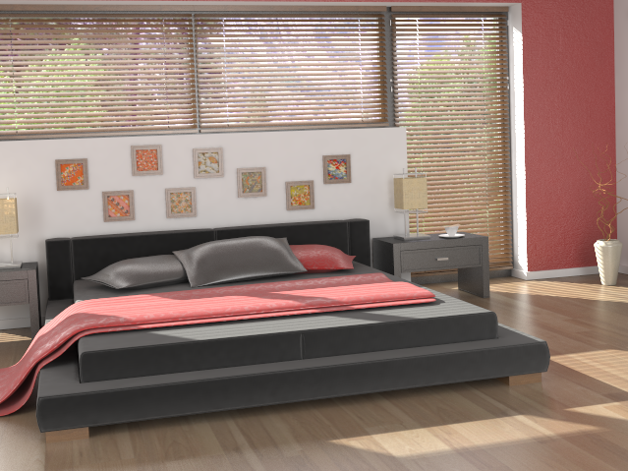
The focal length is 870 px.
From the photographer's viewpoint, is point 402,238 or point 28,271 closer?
point 28,271

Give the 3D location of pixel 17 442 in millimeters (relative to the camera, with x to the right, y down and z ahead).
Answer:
(-1143, 798, 3373)

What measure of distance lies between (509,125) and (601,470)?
4.28 metres

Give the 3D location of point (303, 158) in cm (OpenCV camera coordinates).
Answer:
(-8, -53, 605)

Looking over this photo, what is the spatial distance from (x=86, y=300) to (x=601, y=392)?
2.57 metres

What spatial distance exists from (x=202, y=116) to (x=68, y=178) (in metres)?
1.05

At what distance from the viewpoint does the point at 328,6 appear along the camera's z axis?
626 cm

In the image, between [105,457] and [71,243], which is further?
[71,243]

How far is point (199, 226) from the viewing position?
5.89 m

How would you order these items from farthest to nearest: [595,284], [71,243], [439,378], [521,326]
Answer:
[595,284], [71,243], [521,326], [439,378]

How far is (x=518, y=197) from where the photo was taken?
677cm

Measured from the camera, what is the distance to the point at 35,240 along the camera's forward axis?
5.60m

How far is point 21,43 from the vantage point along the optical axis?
5715 millimetres

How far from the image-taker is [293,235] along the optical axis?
19.3 feet

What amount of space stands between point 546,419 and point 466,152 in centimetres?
356

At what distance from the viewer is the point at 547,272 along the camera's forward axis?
266 inches

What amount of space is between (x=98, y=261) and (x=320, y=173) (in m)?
1.63

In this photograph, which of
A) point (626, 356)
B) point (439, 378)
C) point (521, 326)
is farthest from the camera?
point (521, 326)

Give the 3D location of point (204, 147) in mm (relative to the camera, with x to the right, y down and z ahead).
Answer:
(-735, -597, 5850)

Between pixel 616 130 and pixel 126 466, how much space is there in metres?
5.08

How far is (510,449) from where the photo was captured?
10.2 ft

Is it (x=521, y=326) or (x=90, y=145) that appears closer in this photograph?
(x=521, y=326)

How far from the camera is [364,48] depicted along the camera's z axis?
21.0 feet
